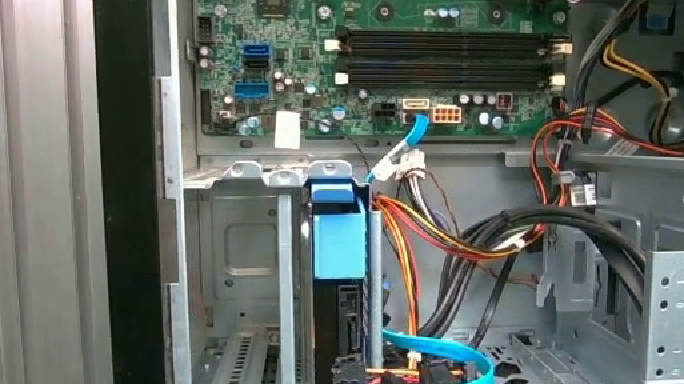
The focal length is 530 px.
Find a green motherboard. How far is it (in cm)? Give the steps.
Location: (350, 18)
Edges: (198, 3), (567, 3)
Apparent size = 567 - 198 = 369 px
True size: about 24.2 cm
Depth = focal length * true size / apparent size = 530 * 24.2 / 369 = 34.8 cm
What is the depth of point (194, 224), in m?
0.344
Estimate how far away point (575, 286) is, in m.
0.328
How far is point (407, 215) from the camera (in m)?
0.306
